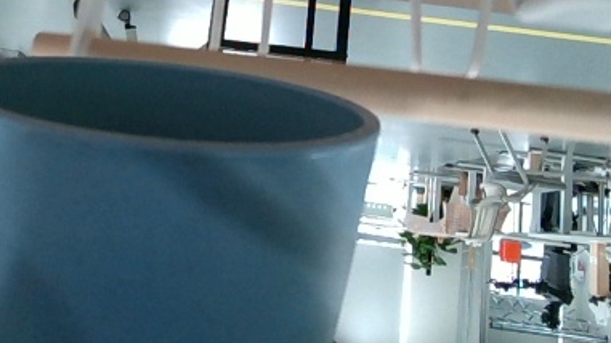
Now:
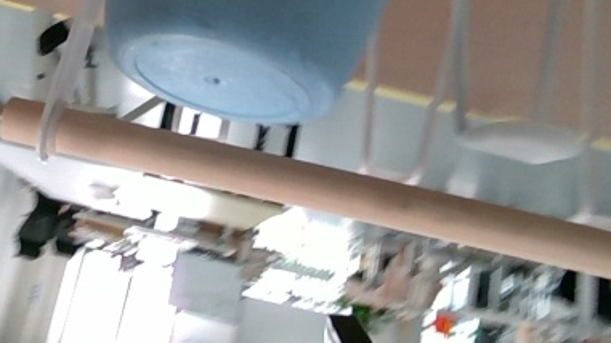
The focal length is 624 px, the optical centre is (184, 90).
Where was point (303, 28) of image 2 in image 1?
moved
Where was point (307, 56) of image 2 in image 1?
moved
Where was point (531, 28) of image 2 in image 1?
out of view
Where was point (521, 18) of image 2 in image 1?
out of view
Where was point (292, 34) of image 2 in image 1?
moved
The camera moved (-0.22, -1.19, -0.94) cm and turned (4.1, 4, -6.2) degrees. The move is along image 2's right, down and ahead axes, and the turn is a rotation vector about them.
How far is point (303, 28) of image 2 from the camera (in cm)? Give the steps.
Same point in image 1: it moved, so can't triangulate
Estimated depth ≈ 13.8 cm
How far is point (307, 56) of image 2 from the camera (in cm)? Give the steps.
Same point in image 1: it moved, so can't triangulate
Estimated depth ≈ 14.1 cm
